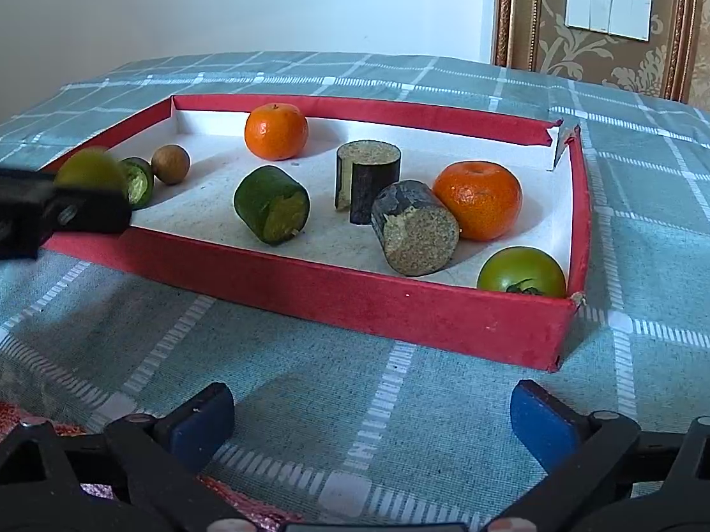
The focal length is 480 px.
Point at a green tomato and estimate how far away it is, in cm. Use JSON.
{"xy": [521, 272], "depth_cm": 17.0}
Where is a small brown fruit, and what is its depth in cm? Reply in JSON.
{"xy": [170, 163], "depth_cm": 27.8}
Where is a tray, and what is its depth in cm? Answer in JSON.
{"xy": [378, 299], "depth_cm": 16.7}
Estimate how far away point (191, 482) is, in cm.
6.6
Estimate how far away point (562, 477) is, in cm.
6.8
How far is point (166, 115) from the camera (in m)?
0.357
